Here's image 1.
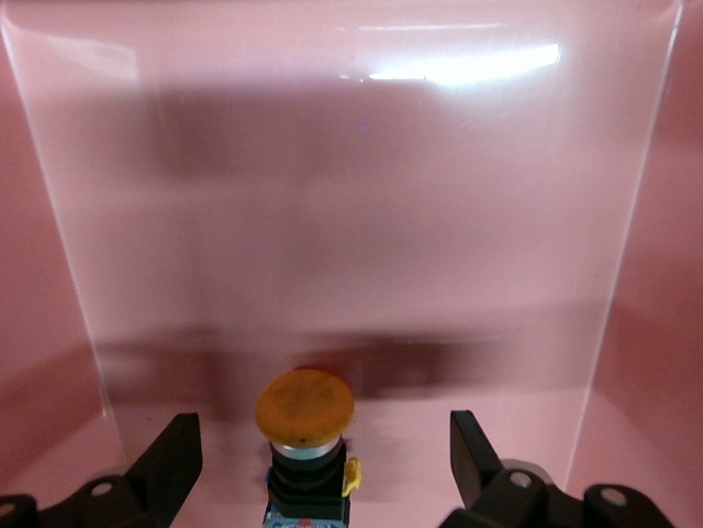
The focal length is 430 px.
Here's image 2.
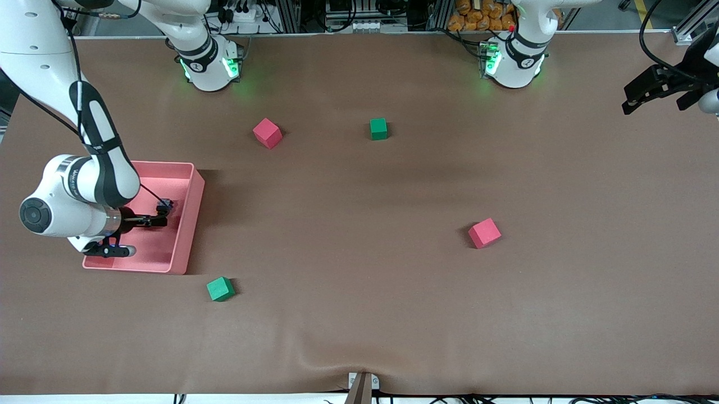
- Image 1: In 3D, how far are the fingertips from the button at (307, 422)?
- 0.8 cm
